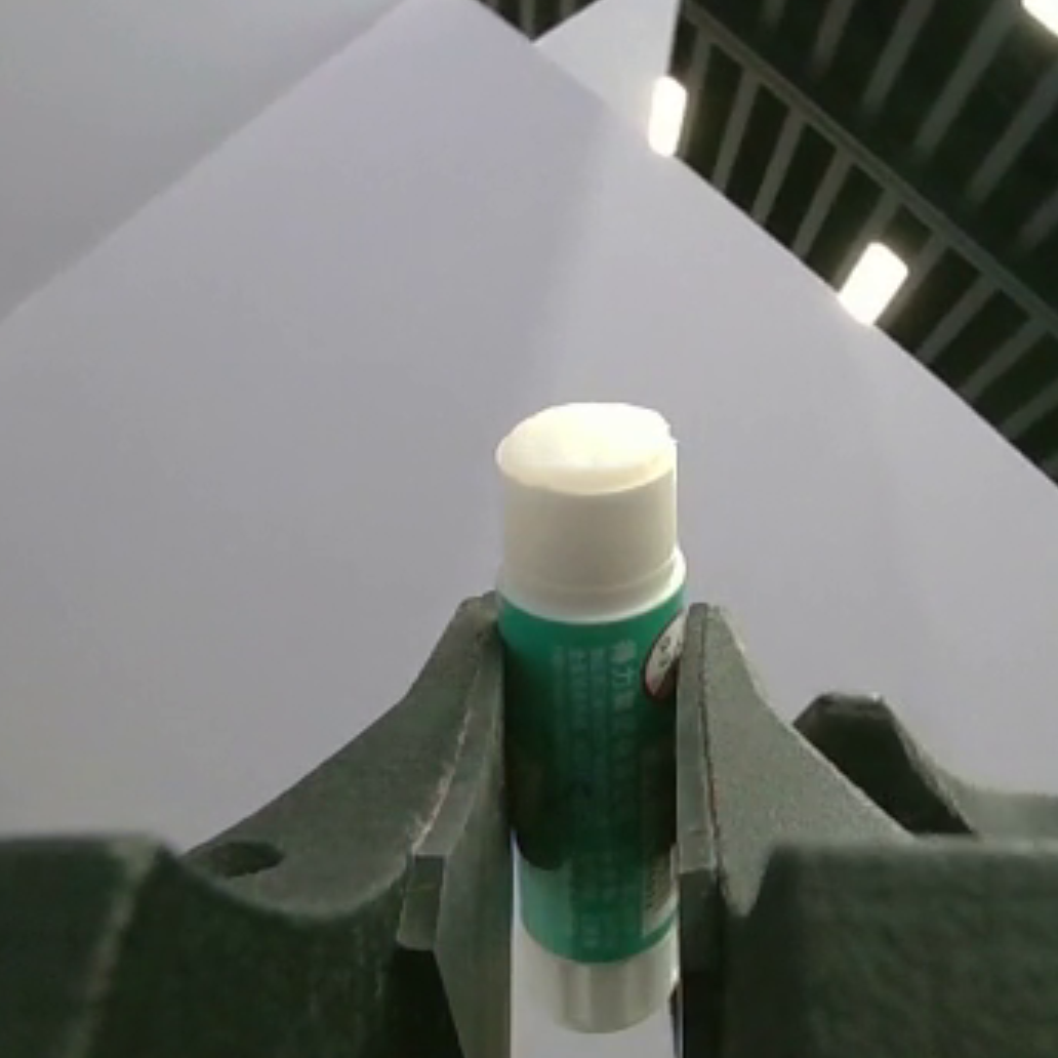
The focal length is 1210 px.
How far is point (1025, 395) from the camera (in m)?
3.128
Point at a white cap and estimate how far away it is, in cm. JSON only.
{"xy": [585, 469], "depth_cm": 11.4}
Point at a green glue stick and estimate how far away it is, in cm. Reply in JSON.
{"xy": [595, 570], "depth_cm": 11.6}
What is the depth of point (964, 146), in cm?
264.6
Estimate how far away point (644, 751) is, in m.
0.127
